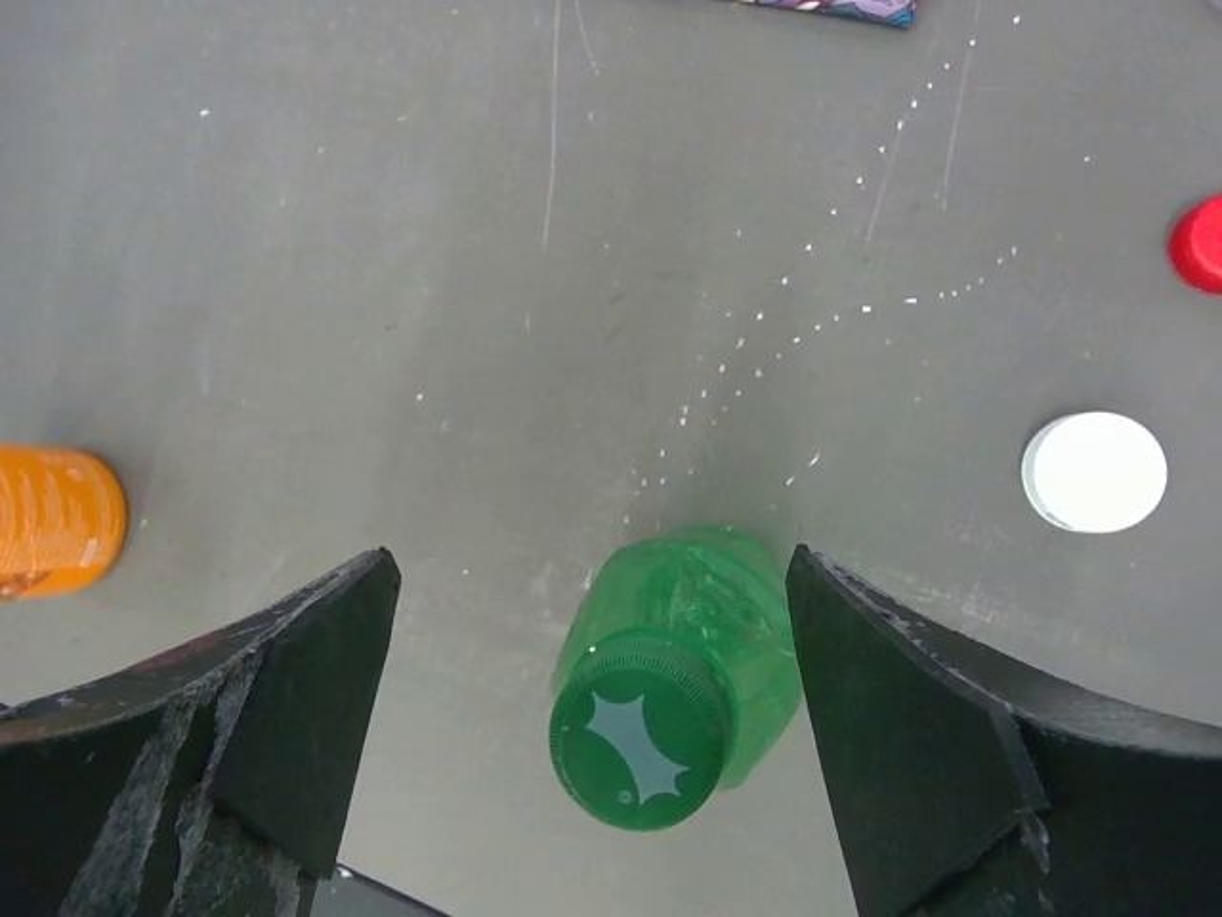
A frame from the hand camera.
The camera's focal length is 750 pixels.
Sliding the green cap at (640, 728) toward the red cap at (1203, 243)? Push it right or left, as the camera sees it?
Answer:
right
Is this statement false or true: the green cap at (640, 728) is not to the right of the white cap at (1093, 472)?
Answer:
true
In a camera coordinate system whose z axis points into the scene, would the white cap at (1093, 472) sit at a lower z than the green cap at (640, 728)?
Answer:
no
If the green cap at (640, 728) and the red cap at (1203, 243) swapped places, would the green cap at (640, 728) end up closer to the camera than it is now?
Answer:
no
If you slide a card upward over the picture from the bottom, which of the white cap at (1093, 472) or the green cap at (640, 728) disappears sooner?
Answer:
the green cap
